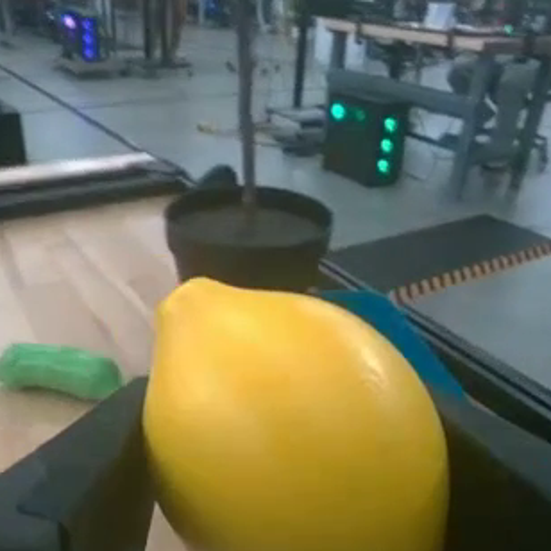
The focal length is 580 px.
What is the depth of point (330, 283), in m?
0.52
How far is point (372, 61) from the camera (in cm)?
399.8
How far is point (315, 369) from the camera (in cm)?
8.1
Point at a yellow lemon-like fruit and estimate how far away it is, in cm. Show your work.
Pixel: (294, 432)
Endpoints: (146, 430), (446, 480)
Size in pixels = √((446 - 146)² + (480 - 430)²) = 304 px
Physical size ≈ 4.3 cm
Depth = focal length × physical size / size in pixels = 580 × 4.3 / 304 = 8.2 cm
